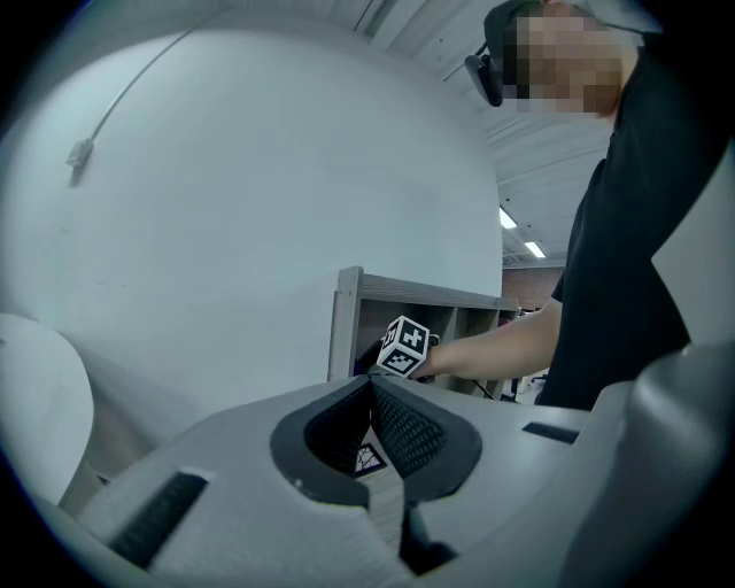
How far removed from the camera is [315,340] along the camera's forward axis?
427 mm

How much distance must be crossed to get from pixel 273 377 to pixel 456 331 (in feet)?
2.23

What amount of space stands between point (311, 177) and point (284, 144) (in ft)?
0.44

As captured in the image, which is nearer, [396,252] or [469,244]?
[396,252]

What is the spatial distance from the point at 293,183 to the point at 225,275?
284 millimetres

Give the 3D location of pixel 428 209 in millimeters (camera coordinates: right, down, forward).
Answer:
(231, -313, 599)

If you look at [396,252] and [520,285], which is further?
[520,285]

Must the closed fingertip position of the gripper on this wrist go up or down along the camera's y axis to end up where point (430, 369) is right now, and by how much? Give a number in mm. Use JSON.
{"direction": "down", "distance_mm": 92}

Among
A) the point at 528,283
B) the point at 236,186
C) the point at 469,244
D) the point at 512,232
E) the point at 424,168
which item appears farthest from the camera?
the point at 528,283

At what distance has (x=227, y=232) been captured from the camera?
32.8cm

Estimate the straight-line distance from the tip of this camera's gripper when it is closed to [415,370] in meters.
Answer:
0.23

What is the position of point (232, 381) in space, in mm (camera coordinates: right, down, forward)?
(-330, 219, 332)

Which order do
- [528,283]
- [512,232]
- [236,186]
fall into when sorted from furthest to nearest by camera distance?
[528,283] > [512,232] > [236,186]

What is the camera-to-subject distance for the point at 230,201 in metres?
0.32

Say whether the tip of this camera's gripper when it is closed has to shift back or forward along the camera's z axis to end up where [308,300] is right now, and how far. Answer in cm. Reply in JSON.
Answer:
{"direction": "forward", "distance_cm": 30.8}

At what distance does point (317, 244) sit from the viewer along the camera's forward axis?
42.5 centimetres

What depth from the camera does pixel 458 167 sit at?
706 millimetres

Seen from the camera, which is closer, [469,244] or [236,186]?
[236,186]

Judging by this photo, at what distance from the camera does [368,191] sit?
0.48 meters

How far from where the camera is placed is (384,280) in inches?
19.55

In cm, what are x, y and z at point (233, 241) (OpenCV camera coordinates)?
(-31.0, -11.7, 33.5)

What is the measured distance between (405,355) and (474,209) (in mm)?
860

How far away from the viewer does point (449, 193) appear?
0.66m

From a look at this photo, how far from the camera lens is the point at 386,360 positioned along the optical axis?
0.974 ft

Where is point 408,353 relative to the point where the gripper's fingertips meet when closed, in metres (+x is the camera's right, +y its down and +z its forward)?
(0.060, 0.049, 0.167)

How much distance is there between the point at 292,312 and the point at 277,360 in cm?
12.5

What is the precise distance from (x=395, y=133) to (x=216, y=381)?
3.229ft
